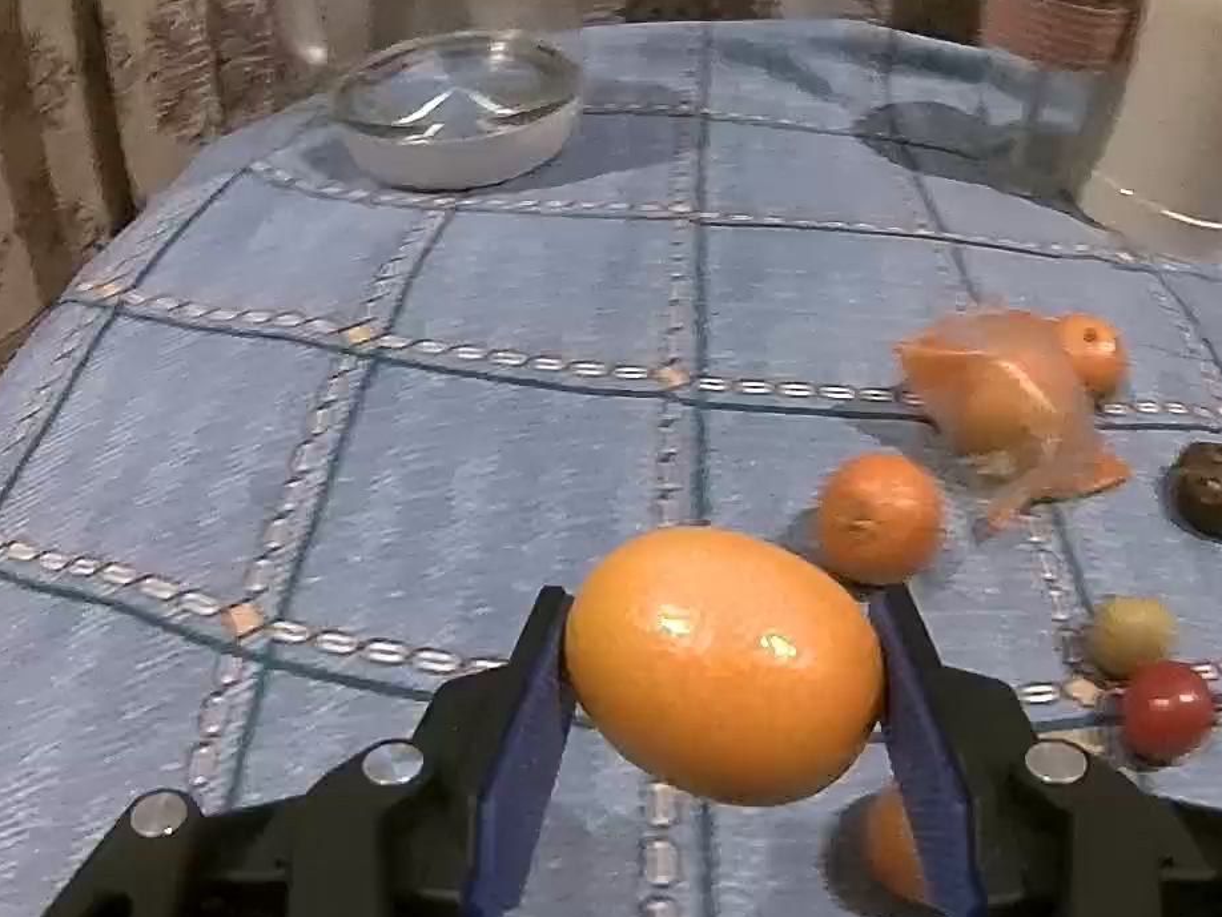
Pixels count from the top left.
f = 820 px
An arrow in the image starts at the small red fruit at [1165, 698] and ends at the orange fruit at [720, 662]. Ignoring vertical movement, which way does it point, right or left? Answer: left
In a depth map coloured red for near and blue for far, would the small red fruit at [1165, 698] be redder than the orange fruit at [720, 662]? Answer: no
